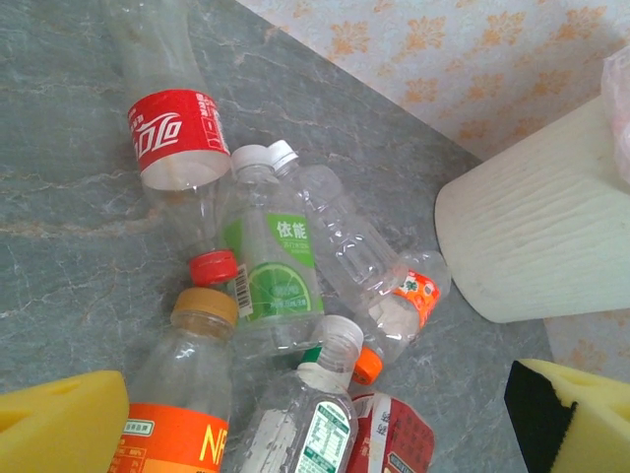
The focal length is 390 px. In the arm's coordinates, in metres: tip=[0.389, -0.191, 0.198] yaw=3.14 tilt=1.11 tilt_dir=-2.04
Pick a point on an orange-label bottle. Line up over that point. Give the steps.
Orange-label bottle: at (164, 439)
Where the gripper would land: (134, 408)
Gap right in the picture ≈ 0.014 m
Gap up in the picture ≈ -0.013 m
Picture right, in the arm's axes = (cos(yaw), sin(yaw)) = (cos(3.14), sin(3.14)) = (-1.000, 0.002)
Picture up, in the arm's axes = (-sin(yaw), cos(yaw)) = (-0.002, -1.000)
Move = gap right × picture right + gap up × picture up = 0.014 × (-1.000, 0.002) + (-0.013) × (-0.002, -1.000) = (-0.014, 0.013) m
Target = tip + move = (0.389, -0.191) + (-0.014, 0.013) = (0.375, -0.178) m
Distance to move = √((-0.014)² + 0.013²) = 0.019 m
Lined up already (within 0.02 m)? 0.019 < 0.02, so yes
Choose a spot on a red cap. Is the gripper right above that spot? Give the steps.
Red cap: at (215, 266)
Where the gripper would land: (134, 408)
Gap right in the picture ≈ 0.036 m
Gap up in the picture ≈ 0.085 m
Picture right, in the arm's axes = (cos(yaw), sin(yaw)) = (cos(3.14), sin(3.14)) = (-1.000, 0.002)
Picture up, in the arm's axes = (-sin(yaw), cos(yaw)) = (-0.002, -1.000)
Move = gap right × picture right + gap up × picture up = 0.036 × (-1.000, 0.002) + 0.085 × (-0.002, -1.000) = (-0.036, -0.085) m
Target = tip + move = (0.389, -0.191) + (-0.036, -0.085) = (0.353, -0.276) m
Distance to move = √((-0.036)² + (-0.085)²) = 0.092 m
Lined up (within 0.02 m)? 0.092 ≥ 0.02, so no
